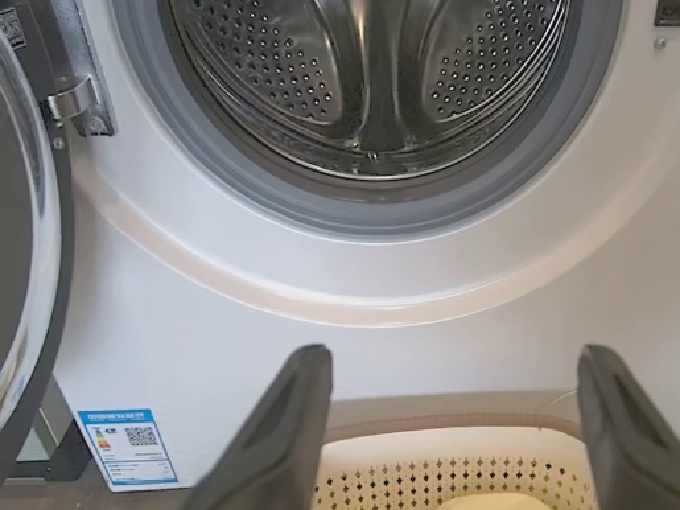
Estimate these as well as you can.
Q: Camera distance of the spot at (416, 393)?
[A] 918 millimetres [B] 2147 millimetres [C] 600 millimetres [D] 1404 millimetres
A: [C]
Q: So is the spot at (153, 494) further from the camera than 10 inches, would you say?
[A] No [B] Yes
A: [B]
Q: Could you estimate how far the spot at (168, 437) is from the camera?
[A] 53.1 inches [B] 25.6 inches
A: [B]
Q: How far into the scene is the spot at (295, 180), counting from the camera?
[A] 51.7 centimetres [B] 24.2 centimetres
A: [A]
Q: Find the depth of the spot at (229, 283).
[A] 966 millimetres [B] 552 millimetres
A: [B]
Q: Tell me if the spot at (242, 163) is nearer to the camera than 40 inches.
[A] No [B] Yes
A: [B]
